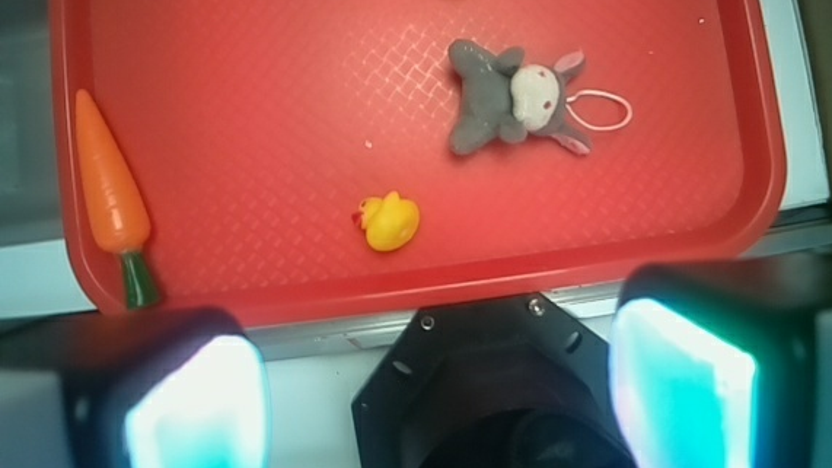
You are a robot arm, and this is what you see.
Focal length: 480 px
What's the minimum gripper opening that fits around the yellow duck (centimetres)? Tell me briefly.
Somewhere near 3.2 cm.
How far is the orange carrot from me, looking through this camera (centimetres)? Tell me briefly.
25.1 cm or so.
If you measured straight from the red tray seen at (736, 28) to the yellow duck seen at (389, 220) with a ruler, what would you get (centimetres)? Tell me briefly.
approx 23.2 cm
